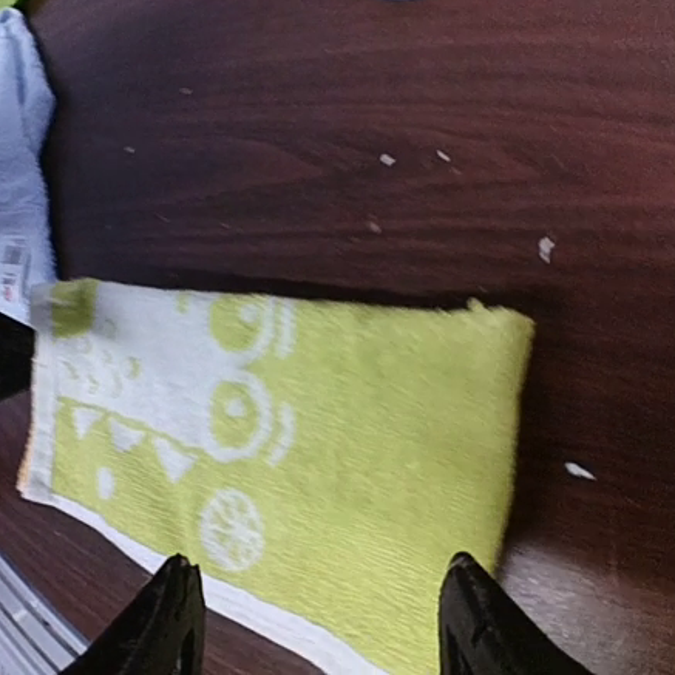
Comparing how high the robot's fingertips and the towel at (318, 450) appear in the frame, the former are lower.
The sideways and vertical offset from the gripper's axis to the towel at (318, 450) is 0.001 m right and 0.026 m down.
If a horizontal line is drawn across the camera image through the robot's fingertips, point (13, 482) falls above it.
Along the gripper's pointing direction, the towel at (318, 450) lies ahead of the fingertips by 0.073 m.
